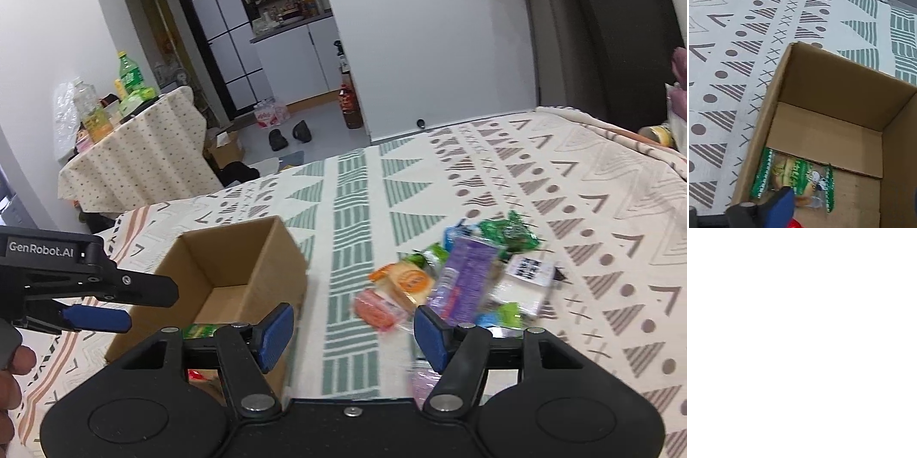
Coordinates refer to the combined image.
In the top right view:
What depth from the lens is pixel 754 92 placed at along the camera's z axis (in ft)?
1.184

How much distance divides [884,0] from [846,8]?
1041 millimetres

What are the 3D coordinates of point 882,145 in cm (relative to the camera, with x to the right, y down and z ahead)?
(9.9, 4.0, 34.3)

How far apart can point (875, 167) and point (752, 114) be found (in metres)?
0.161

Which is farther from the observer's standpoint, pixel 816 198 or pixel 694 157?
pixel 694 157

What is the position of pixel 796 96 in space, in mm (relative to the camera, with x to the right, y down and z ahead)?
(-8, -21, 337)

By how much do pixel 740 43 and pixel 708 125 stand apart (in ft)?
0.486

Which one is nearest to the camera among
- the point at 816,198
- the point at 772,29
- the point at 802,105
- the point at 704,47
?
the point at 816,198

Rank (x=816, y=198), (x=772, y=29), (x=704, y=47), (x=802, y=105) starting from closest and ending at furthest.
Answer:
(x=816, y=198) → (x=802, y=105) → (x=704, y=47) → (x=772, y=29)

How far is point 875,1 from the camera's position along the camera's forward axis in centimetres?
54.3

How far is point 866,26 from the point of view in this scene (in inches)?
19.67

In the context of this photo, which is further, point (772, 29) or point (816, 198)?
point (772, 29)

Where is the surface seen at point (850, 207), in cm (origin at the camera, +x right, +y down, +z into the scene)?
(4.9, 10.2, 29.2)

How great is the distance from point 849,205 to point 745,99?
0.180 metres

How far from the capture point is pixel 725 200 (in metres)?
0.274

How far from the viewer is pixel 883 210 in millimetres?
286

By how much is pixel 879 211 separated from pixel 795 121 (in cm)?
14.4

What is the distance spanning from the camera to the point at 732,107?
1.117 ft

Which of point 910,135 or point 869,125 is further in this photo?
point 869,125

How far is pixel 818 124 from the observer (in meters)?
0.342

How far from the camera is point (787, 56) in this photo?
270 mm

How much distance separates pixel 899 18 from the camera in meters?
0.535

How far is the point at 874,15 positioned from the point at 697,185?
0.442 meters
